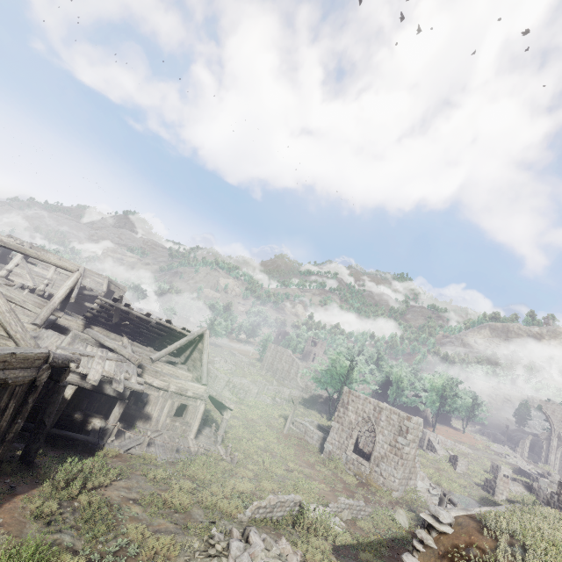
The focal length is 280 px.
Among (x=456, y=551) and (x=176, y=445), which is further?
(x=176, y=445)

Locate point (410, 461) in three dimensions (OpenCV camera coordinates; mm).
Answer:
(9226, 12854, 20016)

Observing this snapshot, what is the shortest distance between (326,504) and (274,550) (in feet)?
27.2

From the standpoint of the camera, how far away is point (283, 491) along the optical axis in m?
14.2

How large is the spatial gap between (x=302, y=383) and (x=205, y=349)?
123ft

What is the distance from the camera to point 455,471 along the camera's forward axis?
27953mm

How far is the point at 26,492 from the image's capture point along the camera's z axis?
751 cm

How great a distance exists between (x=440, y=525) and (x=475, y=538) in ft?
1.92

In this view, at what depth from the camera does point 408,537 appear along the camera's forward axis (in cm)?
1224

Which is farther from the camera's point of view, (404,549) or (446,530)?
(404,549)

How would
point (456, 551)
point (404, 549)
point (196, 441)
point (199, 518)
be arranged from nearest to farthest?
point (456, 551) < point (199, 518) < point (404, 549) < point (196, 441)

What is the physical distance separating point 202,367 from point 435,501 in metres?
19.2

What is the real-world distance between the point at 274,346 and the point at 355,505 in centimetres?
4775

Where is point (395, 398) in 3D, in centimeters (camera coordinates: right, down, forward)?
(1919, 1963, 4706)

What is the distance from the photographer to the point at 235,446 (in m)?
19.2

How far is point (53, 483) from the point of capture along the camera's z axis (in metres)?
8.10

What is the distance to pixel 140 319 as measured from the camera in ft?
68.7

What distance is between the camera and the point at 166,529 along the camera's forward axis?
7777 mm

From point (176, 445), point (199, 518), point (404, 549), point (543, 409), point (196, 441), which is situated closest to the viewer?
point (199, 518)

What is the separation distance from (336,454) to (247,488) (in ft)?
39.8

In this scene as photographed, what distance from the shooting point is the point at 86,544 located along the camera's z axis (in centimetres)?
636

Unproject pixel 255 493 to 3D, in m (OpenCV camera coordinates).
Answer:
(-1.14, 9.70, 12.80)

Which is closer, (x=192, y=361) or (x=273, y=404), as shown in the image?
(x=192, y=361)
